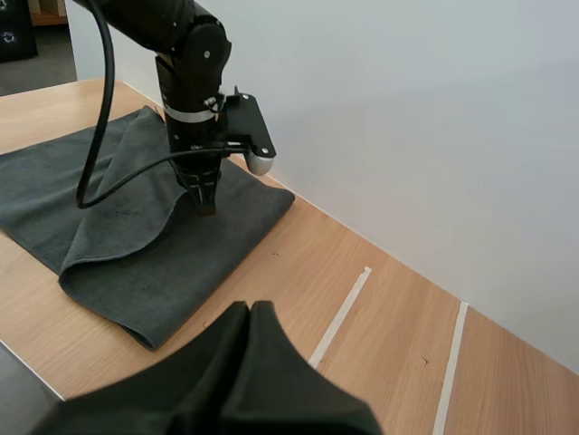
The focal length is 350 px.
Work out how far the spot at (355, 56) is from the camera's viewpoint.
It's 47.5 centimetres away.
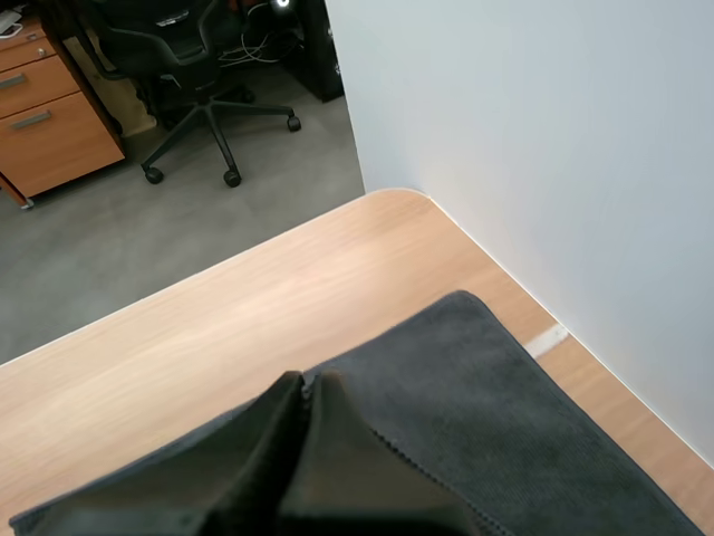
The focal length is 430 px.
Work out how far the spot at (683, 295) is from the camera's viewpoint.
It's 20.9 centimetres away.
